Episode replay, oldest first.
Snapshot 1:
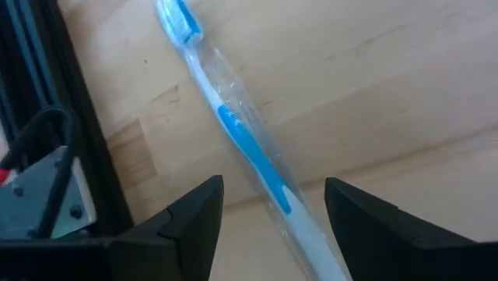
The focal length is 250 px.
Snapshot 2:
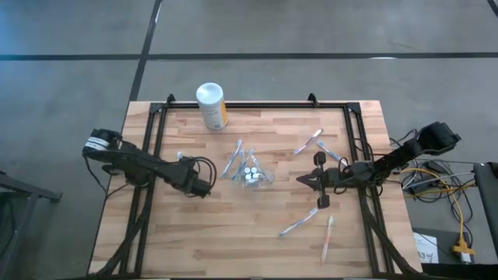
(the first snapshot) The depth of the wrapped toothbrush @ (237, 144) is 130 millimeters.
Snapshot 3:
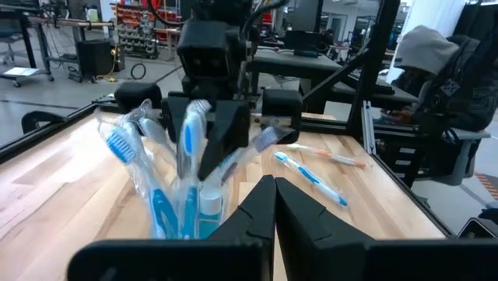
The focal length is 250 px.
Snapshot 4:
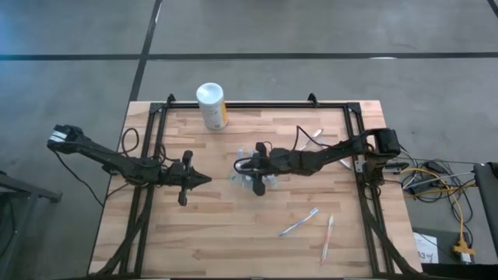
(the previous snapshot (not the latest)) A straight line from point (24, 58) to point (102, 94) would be 1784 millimeters long.
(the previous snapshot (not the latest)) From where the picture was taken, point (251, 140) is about 263 millimeters away.
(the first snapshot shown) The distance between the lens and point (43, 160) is 154 millimeters.
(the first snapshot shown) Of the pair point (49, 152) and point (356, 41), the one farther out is point (49, 152).
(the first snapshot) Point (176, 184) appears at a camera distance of 154 millimeters.
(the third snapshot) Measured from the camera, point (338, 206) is 425 millimeters away.
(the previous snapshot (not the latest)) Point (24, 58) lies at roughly 4108 millimeters from the camera.
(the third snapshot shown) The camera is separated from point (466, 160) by 1373 millimeters.
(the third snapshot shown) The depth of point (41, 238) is 301 millimeters.
